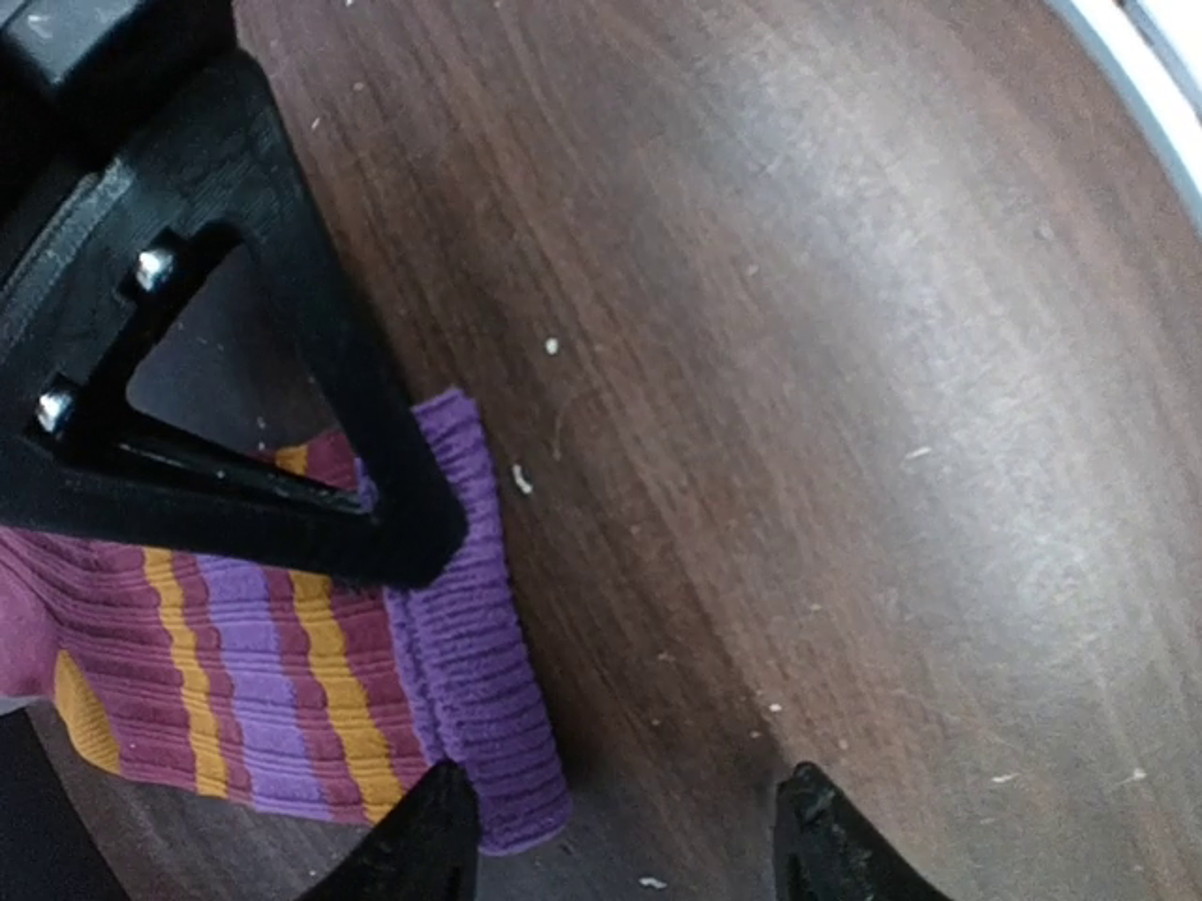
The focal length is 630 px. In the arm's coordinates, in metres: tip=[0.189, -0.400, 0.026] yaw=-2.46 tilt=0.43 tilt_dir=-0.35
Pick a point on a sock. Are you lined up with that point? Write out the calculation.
Sock: pixel (269, 689)
Where the gripper would land: (643, 754)
Error right in the picture ≈ -0.081 m
Error up in the picture ≈ 0.004 m
Picture right, in the arm's axes = (cos(yaw), sin(yaw)) = (cos(-2.46), sin(-2.46)) = (-0.777, -0.630)
Picture up, in the arm's axes = (-sin(yaw), cos(yaw)) = (0.630, -0.777)
Move = error right × picture right + error up × picture up = -0.081 × (-0.777, -0.630) + 0.004 × (0.630, -0.777) = (0.065, 0.048) m
New position = tip + move = (0.189, -0.400) + (0.065, 0.048) = (0.254, -0.352) m
Length of the move = √(0.065² + 0.048²) = 0.081 m
Lined up (within 0.02 m)? 0.081 ≥ 0.02, so no
